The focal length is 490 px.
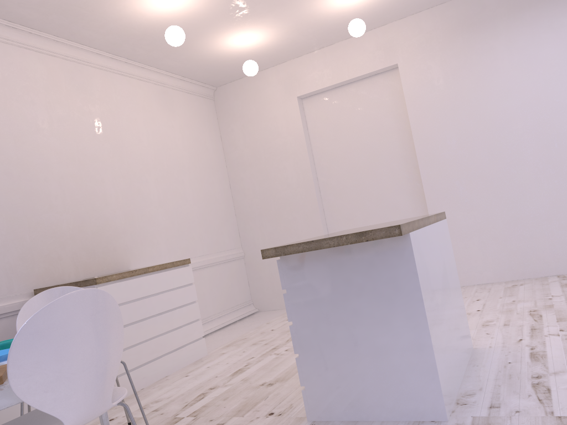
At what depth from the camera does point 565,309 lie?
346 cm

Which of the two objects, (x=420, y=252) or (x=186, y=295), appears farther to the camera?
(x=186, y=295)

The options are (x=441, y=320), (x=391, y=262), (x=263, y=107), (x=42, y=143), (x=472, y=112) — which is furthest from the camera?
(x=263, y=107)

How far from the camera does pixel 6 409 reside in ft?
8.51

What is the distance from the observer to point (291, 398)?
2691 millimetres

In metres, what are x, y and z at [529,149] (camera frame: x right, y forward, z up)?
(2.40, 4.80, 0.61)

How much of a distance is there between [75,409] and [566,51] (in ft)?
16.4

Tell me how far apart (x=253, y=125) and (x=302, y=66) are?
0.94 m

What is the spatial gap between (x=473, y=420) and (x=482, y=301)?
2.42 metres

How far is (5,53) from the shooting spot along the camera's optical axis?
12.6 feet

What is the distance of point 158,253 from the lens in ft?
16.2

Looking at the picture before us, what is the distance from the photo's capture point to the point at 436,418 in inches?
81.2

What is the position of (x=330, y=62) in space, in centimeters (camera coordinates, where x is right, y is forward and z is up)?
(55, 567, 174)

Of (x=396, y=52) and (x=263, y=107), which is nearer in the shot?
(x=396, y=52)

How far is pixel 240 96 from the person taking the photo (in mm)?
6231

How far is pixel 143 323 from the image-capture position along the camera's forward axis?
11.9 ft

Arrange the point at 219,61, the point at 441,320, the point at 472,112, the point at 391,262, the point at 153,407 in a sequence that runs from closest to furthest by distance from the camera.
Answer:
the point at 391,262
the point at 441,320
the point at 153,407
the point at 472,112
the point at 219,61

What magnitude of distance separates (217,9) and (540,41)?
10.1 ft

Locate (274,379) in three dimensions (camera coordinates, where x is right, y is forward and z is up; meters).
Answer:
(-0.06, 3.10, -1.06)

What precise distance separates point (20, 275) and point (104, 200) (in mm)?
1076

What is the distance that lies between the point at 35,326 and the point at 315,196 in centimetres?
458

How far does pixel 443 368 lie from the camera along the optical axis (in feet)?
7.07

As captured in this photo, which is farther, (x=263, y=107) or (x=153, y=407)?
(x=263, y=107)
